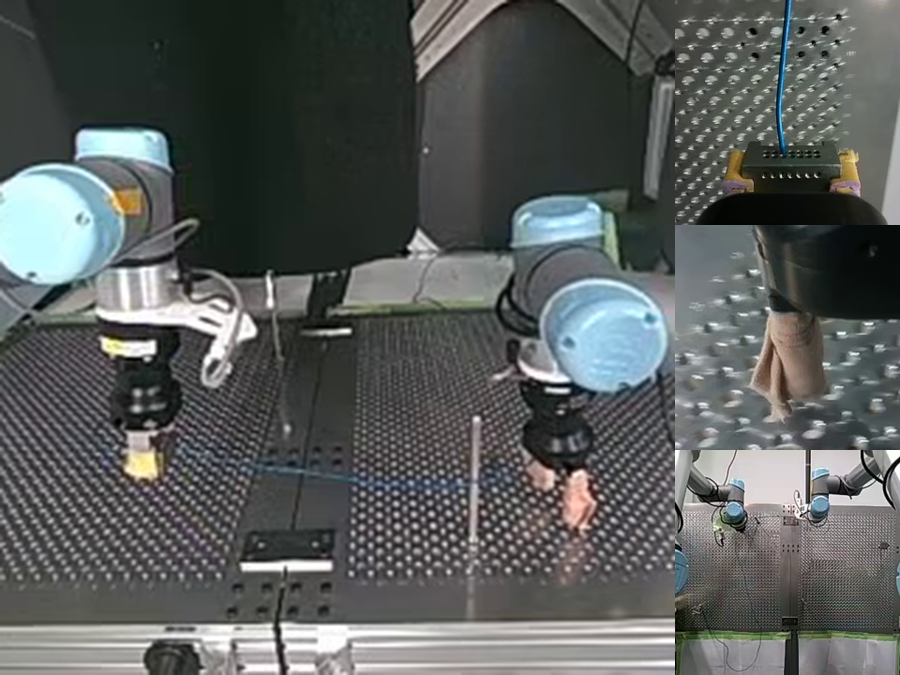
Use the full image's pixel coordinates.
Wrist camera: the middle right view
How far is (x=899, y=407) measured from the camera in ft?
0.609

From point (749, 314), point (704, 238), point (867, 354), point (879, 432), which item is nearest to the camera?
point (879, 432)

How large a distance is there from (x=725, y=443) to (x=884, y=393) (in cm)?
7.3

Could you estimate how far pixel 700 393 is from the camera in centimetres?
20.0

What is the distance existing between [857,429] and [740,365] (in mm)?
64

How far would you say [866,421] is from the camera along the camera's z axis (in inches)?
7.22

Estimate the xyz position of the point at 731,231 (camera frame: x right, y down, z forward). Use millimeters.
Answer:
(-32, -63, 262)

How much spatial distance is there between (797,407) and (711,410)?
3.8cm

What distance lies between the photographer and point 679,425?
191mm

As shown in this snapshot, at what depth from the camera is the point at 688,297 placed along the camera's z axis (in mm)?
234

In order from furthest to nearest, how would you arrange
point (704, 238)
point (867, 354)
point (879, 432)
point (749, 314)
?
1. point (704, 238)
2. point (749, 314)
3. point (867, 354)
4. point (879, 432)

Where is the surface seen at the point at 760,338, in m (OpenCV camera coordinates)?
(-0.013, 0.000, 0.215)

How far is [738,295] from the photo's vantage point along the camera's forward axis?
0.764ft

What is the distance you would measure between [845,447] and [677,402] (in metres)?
0.078

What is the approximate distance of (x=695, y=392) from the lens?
0.200 metres

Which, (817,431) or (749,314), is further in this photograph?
(749,314)

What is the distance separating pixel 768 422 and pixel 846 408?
0.035m

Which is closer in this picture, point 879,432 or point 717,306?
point 879,432

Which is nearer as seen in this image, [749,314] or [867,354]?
[867,354]

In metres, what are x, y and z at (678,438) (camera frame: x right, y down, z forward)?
(-0.046, 0.043, 0.188)

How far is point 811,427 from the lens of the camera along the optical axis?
0.185 metres

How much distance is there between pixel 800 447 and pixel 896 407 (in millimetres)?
47

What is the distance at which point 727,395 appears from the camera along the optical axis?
19.8cm
